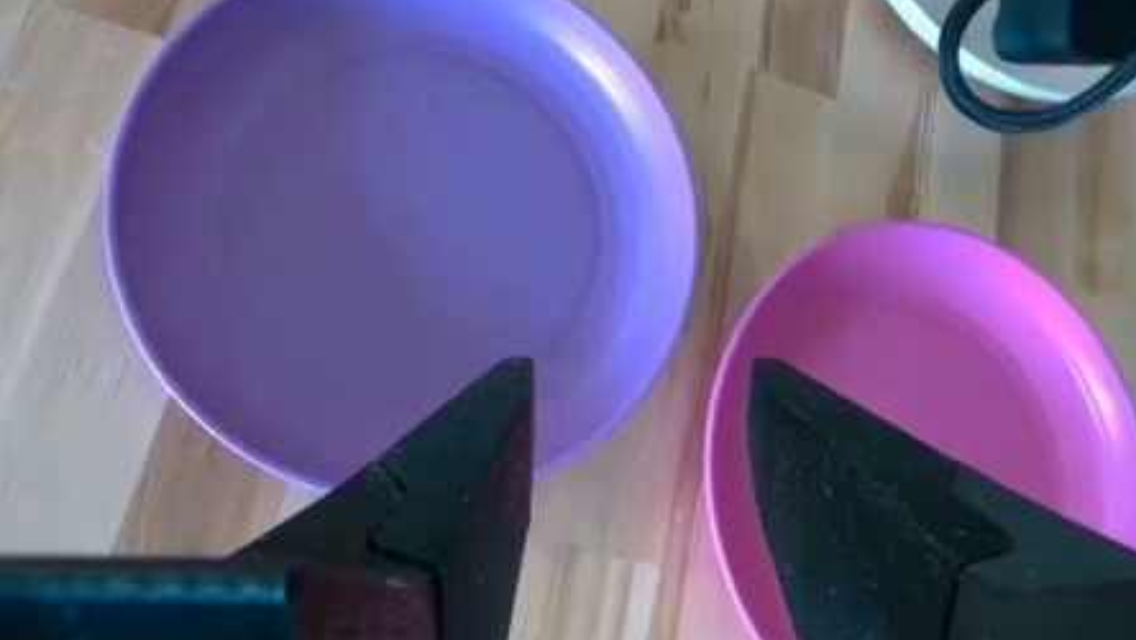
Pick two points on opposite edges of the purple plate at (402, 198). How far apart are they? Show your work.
True span ~ 19.6 cm
Edge pixels: (109, 237), (690, 185)
Span in the image = sqrt((690 - 109)**2 + (237 - 185)**2) = 583 px
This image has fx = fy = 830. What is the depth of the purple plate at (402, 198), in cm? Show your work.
Depth = focal length * true span / span in the image = 830 * 19.6 / 583 = 27.9 cm
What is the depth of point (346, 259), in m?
0.29
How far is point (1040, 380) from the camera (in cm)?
35.4
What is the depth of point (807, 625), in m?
0.09
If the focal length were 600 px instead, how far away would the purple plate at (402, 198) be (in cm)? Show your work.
Depth = focal length * true span / span in the image = 600 * 19.6 / 583 = 20.2 cm
